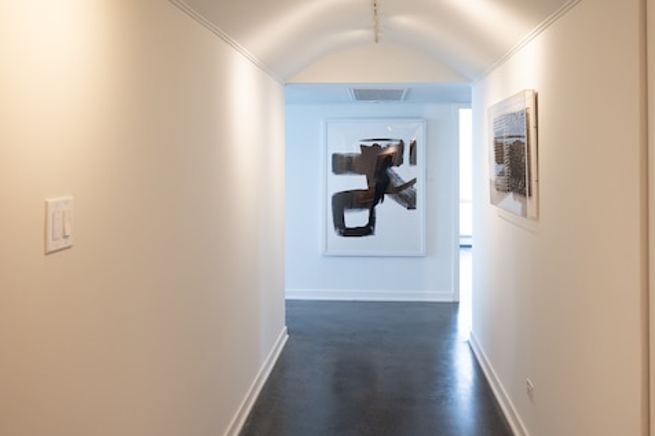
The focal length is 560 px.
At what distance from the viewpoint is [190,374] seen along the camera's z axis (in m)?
2.41

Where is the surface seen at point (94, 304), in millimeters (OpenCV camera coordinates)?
(-641, 239, 1578)

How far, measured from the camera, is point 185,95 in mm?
2342

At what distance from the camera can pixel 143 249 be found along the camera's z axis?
193 cm

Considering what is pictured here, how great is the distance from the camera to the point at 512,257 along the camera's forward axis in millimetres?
3272

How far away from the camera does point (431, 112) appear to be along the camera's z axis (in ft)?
20.9

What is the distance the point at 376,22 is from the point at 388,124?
2.68 m

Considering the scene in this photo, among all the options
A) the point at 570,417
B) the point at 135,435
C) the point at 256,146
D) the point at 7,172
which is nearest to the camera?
the point at 7,172

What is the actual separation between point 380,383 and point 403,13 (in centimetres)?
248

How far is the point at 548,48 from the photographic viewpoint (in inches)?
97.3

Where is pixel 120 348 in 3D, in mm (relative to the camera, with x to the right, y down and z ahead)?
(-630, 399, 1740)

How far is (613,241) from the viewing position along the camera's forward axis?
178cm

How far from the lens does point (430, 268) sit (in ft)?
21.1

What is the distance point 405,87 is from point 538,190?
2415 mm

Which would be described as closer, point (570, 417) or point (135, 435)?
point (135, 435)

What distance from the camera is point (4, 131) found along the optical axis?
4.00 ft

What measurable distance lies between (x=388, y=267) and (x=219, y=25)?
168 inches

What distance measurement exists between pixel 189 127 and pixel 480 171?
265 cm

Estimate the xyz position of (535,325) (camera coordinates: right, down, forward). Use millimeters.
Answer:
(1034, 532, 2744)

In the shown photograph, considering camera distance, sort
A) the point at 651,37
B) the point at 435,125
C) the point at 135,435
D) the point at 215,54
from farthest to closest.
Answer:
the point at 435,125 → the point at 215,54 → the point at 135,435 → the point at 651,37

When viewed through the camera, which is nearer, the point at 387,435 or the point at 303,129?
the point at 387,435

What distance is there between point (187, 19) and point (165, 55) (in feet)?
1.02

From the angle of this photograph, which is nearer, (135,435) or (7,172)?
(7,172)
